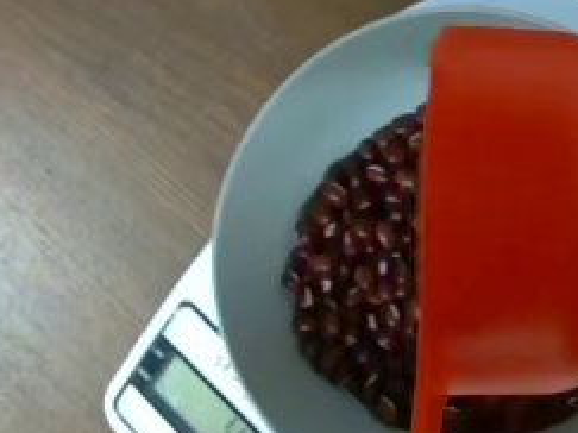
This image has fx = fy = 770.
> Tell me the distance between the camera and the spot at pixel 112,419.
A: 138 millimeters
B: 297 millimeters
B
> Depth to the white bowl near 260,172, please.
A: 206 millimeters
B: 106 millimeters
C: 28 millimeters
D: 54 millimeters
A
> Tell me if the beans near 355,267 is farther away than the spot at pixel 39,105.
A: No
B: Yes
A
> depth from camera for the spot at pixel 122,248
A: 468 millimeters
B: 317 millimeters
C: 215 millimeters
B
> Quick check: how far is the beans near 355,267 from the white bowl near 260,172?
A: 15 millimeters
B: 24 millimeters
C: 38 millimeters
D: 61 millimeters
C
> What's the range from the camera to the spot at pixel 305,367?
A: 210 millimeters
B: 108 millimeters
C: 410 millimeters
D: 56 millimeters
A
